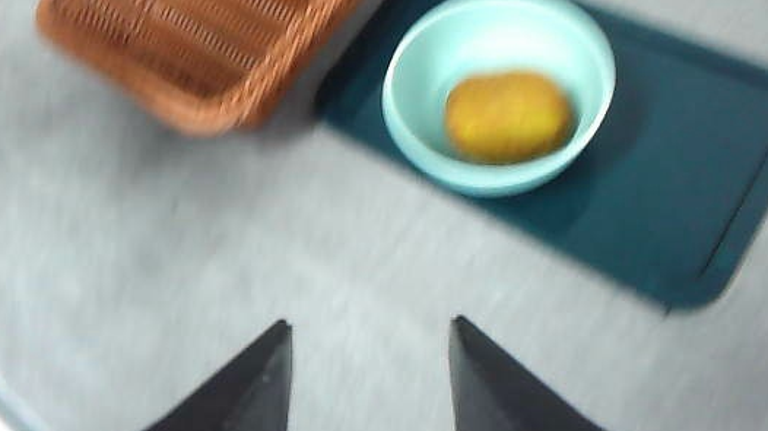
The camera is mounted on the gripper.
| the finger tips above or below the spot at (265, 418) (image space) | above |
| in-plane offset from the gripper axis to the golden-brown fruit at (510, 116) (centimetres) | right 7.7, down 2.3 |
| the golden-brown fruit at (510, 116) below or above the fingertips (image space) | above |
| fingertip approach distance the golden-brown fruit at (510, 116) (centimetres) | 24.1 |
